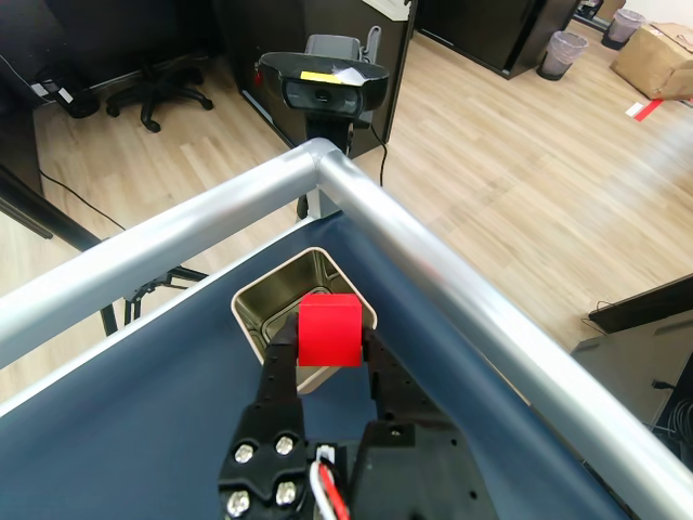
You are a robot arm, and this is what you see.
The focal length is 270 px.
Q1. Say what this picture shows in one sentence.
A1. A black robot gripper holds a red cube above a gold-coloured metal container on a dark blue surface edged with silver rails.

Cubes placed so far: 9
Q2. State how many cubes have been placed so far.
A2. 9 cubes

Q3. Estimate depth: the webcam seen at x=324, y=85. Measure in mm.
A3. 174mm

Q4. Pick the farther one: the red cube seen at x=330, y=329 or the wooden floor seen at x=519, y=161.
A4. the wooden floor

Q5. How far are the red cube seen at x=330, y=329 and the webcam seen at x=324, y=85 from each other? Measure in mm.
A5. 155mm

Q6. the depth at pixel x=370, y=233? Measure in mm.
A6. 209mm

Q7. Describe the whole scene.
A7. A black gripper holds a red cube over an open, gold-coloured metal container on a dark blue surface with silver rails around it. A webcam is mounted just beyond the corner of the rails. Behind it is a room with a light wooden floor, dark furniture, the base of a wheeled chair, waste bins and a cardboard box.

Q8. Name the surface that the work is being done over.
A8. It is a dark blue surface bordered by silver rails.

